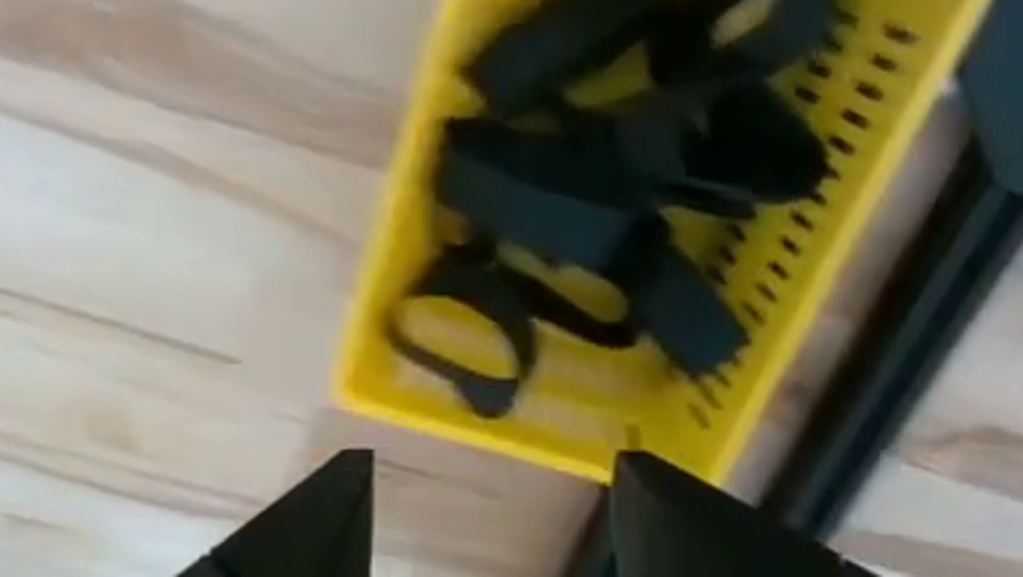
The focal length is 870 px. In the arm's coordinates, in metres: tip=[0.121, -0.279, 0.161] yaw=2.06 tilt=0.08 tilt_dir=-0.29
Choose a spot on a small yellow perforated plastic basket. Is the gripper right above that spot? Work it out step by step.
Small yellow perforated plastic basket: pixel (838, 147)
Where the gripper would land: (479, 212)
Error right in the picture ≈ 0.092 m
Error up in the picture ≈ 0.017 m
Picture right, in the arm's axes = (cos(yaw), sin(yaw)) = (cos(2.06), sin(2.06)) = (-0.470, 0.883)
Picture up, in the arm's axes = (-sin(yaw), cos(yaw)) = (-0.883, -0.470)
Move = error right × picture right + error up × picture up = 0.092 × (-0.470, 0.883) + 0.017 × (-0.883, -0.470) = (-0.058, 0.073) m
Goal = tip + move = (0.121, -0.279) + (-0.058, 0.073) = (0.063, -0.206) m
Distance to move = √((-0.058)² + 0.073²) = 0.093 m
Lined up (within 0.02 m)? 0.093 ≥ 0.02, so no
